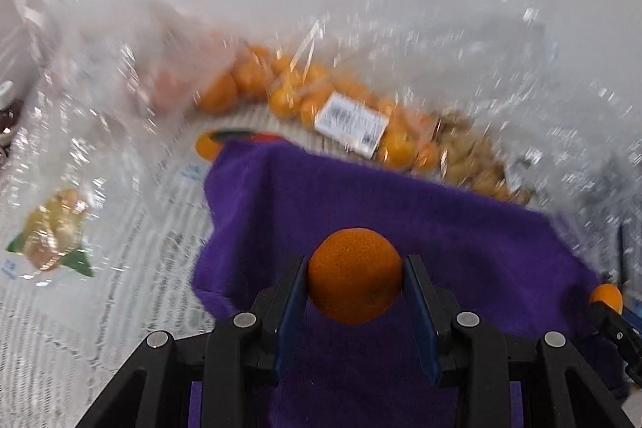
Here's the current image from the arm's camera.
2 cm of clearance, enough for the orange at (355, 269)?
no
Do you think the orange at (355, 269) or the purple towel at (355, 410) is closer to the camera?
the orange
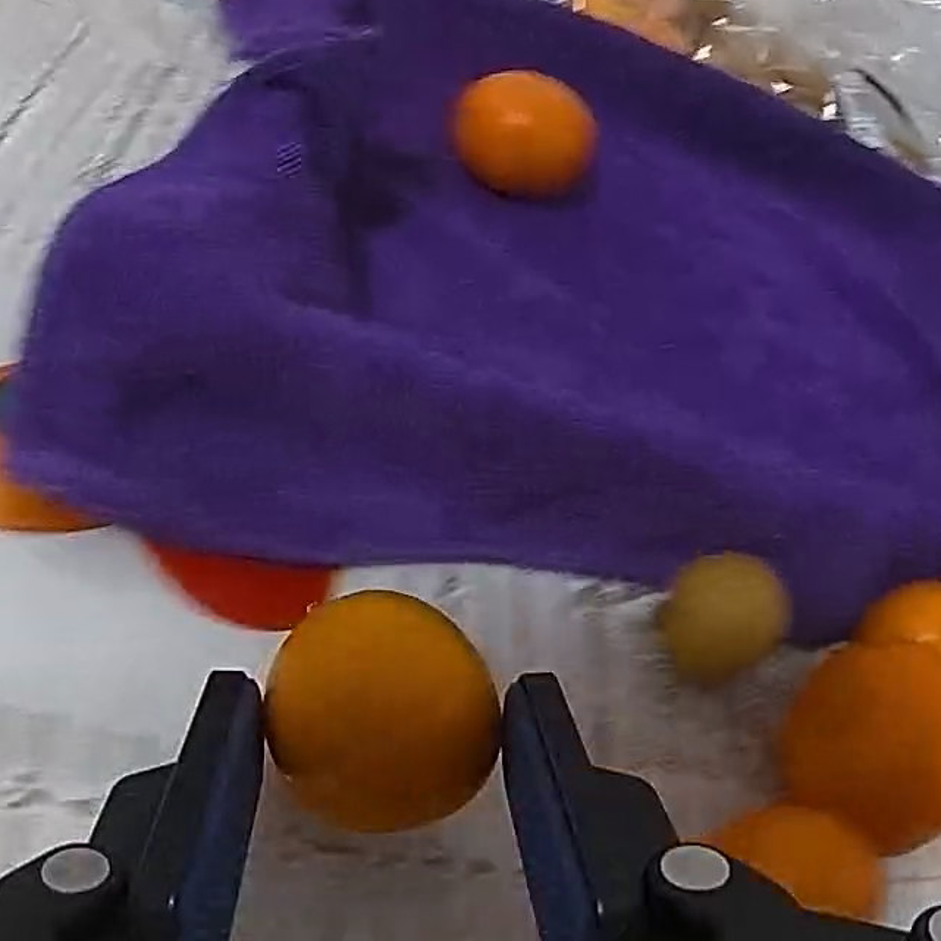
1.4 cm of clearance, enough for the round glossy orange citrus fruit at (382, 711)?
no
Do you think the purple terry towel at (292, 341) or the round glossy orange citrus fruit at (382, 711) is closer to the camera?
the round glossy orange citrus fruit
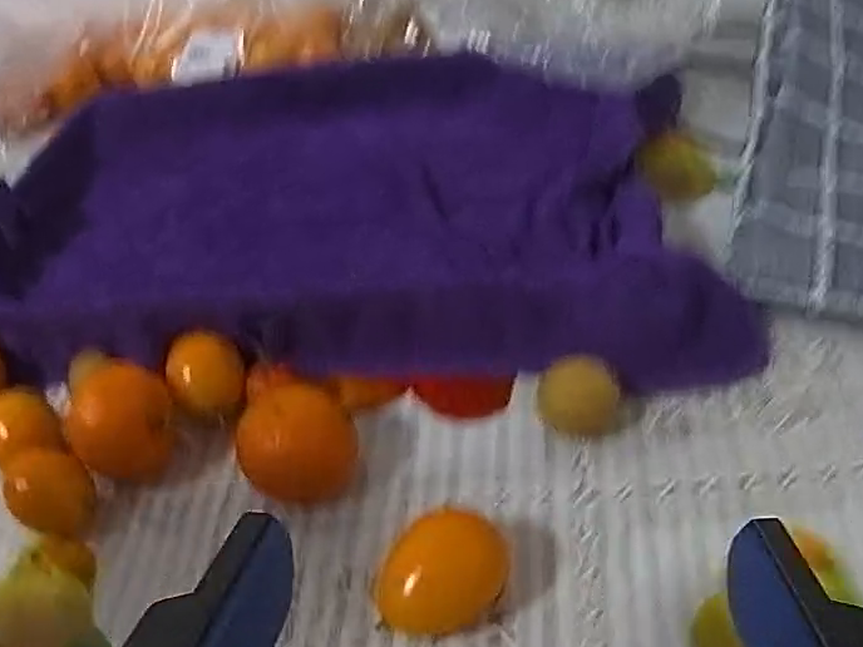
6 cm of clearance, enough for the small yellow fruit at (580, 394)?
yes
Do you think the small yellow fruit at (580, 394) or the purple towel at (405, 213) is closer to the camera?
the small yellow fruit
